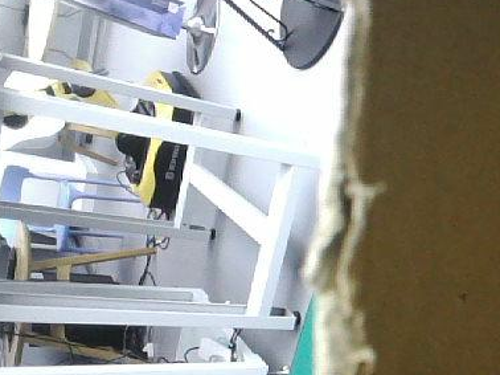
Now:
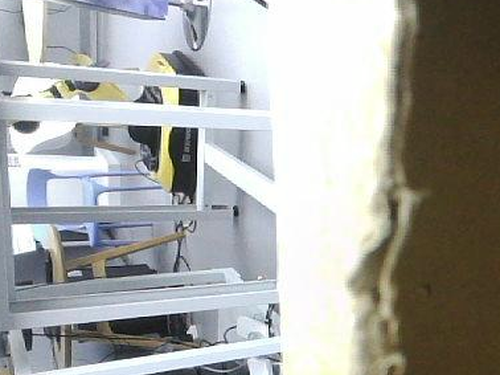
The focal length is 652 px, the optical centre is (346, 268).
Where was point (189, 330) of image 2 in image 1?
[146, 348]
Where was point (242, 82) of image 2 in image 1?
[238, 111]
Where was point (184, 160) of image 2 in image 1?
[167, 178]
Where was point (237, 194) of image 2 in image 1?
[217, 217]
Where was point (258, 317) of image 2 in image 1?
[222, 340]
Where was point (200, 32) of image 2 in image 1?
[202, 57]
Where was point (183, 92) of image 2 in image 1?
[177, 110]
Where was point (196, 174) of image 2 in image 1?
[178, 192]
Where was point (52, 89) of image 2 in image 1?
[47, 89]
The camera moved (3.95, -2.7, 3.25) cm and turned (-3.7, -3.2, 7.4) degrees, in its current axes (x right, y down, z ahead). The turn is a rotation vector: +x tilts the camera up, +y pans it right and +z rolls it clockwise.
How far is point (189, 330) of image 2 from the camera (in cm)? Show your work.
In image 1: (146, 348)
Lens distortion: small
Without the rotation = (146, 348) rotated by (3.7, 3.2, -7.4) degrees = (195, 327)
Shift in x = 195 − 189 = 6 px, too small to triangulate
Estimated depth ≈ 458.4 cm
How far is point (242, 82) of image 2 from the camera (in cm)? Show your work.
In image 1: (238, 111)
Lens distortion: small
Without the rotation = (238, 111) rotated by (3.7, 3.2, -7.4) degrees = (251, 80)
Shift in x = 251 − 242 = 9 px, too small to triangulate
Estimated depth ≈ 328.9 cm
